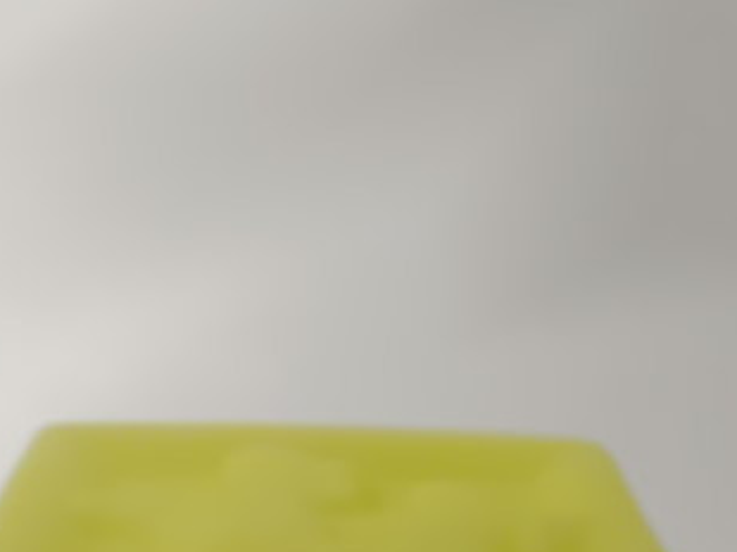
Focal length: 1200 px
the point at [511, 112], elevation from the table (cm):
0.0
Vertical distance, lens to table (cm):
22.1
